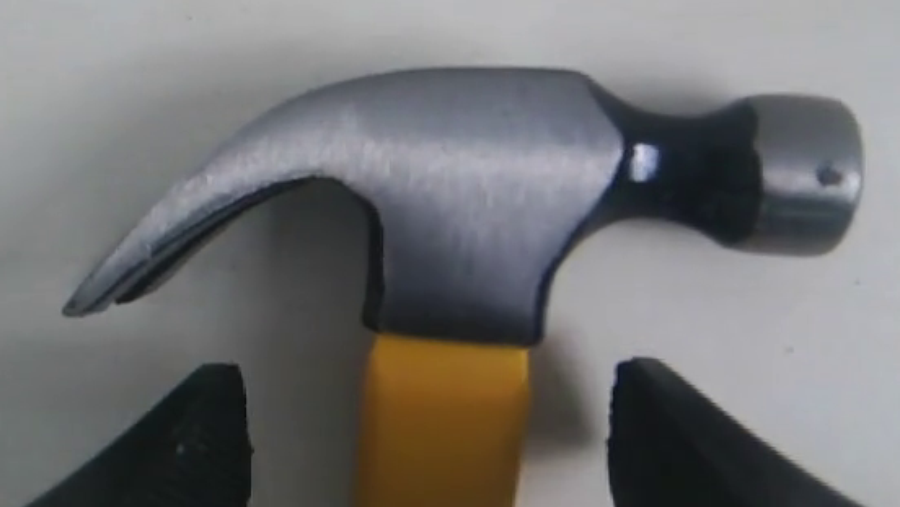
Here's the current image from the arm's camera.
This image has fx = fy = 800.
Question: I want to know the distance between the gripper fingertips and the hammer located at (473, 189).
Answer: 3.9 centimetres

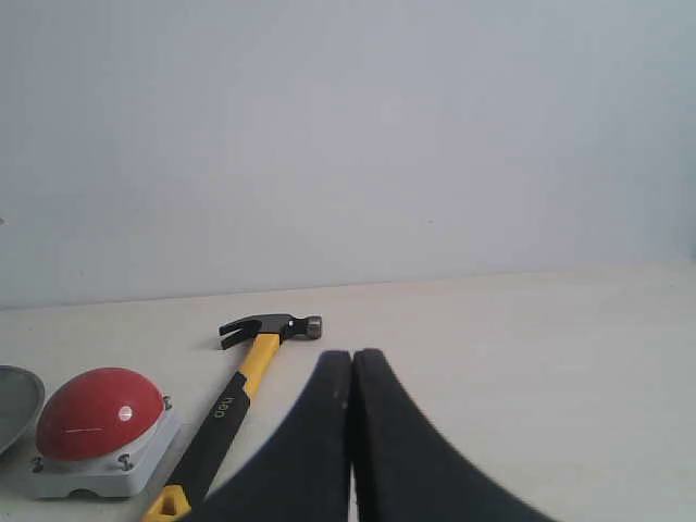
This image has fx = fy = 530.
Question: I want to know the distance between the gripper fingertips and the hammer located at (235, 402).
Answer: 36.9 centimetres

